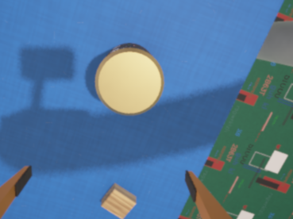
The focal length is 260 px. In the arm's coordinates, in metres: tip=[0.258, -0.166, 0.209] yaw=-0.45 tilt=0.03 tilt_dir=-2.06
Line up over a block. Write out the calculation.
Block: at (118, 201)
Going straight down, the gripper lands at: (117, 111)
Error right in the image ≈ 0.002 m
Error up in the image ≈ -0.178 m
Image right, in the arm's axes = (cos(yaw), sin(yaw)) = (cos(-0.45), sin(-0.45)) = (0.900, -0.435)
Image up, in the arm's axes = (-sin(yaw), cos(yaw)) = (0.435, 0.900)
Move = error right * image right + error up * image up = 0.002 * (0.900, -0.435) + (-0.178) * (0.435, 0.900) = (-0.076, -0.161) m
New position = tip + move = (0.258, -0.166) + (-0.076, -0.161) = (0.182, -0.327) m
Length of the move = sqrt((-0.076)^2 + (-0.161)^2) = 0.178 m
Lined up before moving (within 0.02 m)? 0.178 >= 0.02, so no
